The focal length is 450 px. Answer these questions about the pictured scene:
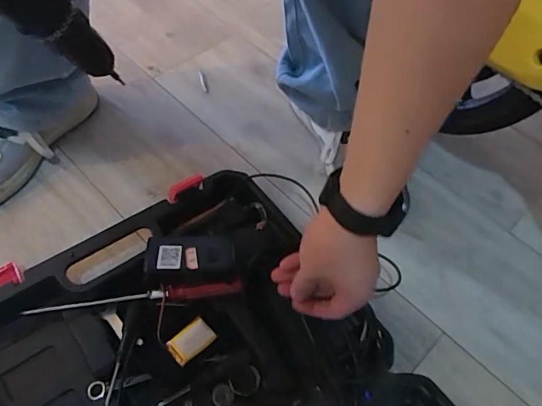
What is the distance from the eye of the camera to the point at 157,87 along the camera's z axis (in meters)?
0.773

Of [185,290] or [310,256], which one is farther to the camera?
[185,290]

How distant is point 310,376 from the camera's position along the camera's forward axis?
1.657 ft

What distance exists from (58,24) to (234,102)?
0.406 metres

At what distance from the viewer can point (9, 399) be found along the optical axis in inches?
18.44

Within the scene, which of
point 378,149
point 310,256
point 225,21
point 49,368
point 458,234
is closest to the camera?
point 378,149

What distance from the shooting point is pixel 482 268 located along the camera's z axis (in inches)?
24.78

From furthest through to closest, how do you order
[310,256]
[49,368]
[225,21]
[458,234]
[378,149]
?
1. [225,21]
2. [458,234]
3. [49,368]
4. [310,256]
5. [378,149]

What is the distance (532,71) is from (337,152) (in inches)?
9.90

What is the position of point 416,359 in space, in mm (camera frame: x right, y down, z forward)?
(176, 190, 541)

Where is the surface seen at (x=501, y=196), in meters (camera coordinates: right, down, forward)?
(0.346, -0.009, 0.687)

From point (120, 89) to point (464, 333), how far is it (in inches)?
25.14

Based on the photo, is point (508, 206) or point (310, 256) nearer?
point (310, 256)

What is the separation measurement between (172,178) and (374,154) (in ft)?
1.371

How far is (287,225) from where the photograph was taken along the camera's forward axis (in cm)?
59.4

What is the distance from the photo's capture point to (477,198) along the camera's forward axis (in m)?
0.688

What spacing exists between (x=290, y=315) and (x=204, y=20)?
2.073 feet

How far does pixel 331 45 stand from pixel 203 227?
27.7cm

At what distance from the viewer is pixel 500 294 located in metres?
0.608

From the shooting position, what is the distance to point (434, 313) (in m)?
0.578

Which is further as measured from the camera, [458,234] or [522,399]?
[458,234]

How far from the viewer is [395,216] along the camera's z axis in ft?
1.145

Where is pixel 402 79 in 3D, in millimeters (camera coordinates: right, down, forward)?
(79, -74, 277)
